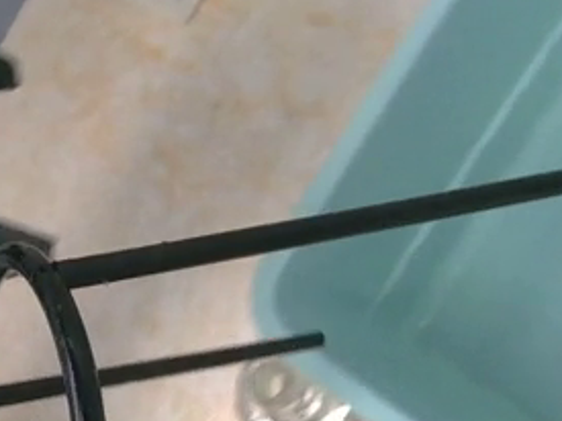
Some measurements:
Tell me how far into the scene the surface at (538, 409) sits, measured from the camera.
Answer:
18.6 in
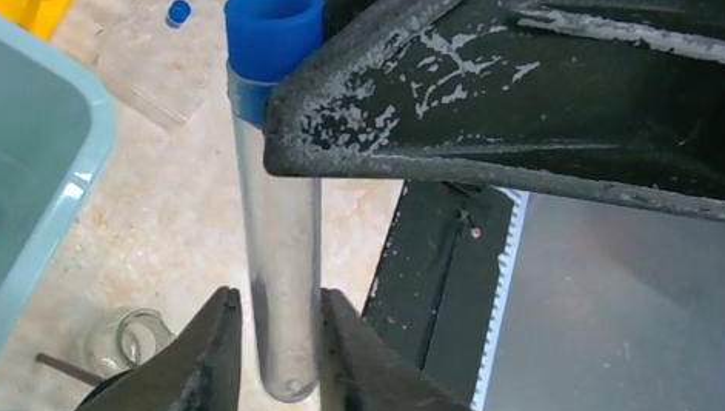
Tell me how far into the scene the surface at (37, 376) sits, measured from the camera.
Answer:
14.6 in
